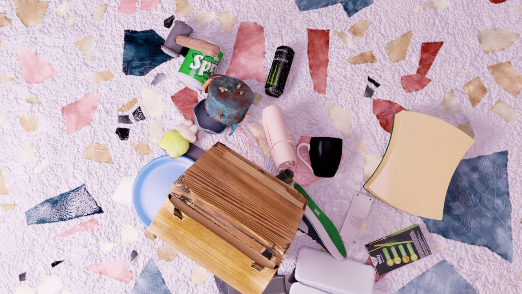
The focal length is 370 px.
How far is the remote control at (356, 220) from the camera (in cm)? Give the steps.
Edges: (364, 194), (346, 242)
Actual size across the line of sight ≈ 13.7 cm
Size in pixels = sqrt((364 - 346)^2 + (242 - 194)^2) = 51 px
Depth = focal length * actual size / size in pixels = 370 * 13.7 / 51 = 99.4 cm
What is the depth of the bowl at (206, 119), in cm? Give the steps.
Edges: (196, 104), (223, 133)
Actual size across the line of sight ≈ 10.7 cm
Size in pixels = sqrt((223 - 196)^2 + (133 - 104)^2) = 40 px
Depth = focal length * actual size / size in pixels = 370 * 10.7 / 40 = 99.0 cm
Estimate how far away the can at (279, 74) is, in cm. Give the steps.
Edges: (287, 46), (271, 96)
Actual size across the line of sight ≈ 14.5 cm
Size in pixels = sqrt((287 - 271)^2 + (96 - 46)^2) = 52 px
Depth = focal length * actual size / size in pixels = 370 * 14.5 / 52 = 103.2 cm
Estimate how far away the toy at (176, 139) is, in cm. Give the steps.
Edges: (196, 125), (168, 154)
Actual size across the line of sight ≈ 11.2 cm
Size in pixels = sqrt((196 - 168)^2 + (154 - 125)^2) = 40 px
Depth = focal length * actual size / size in pixels = 370 * 11.2 / 40 = 103.6 cm
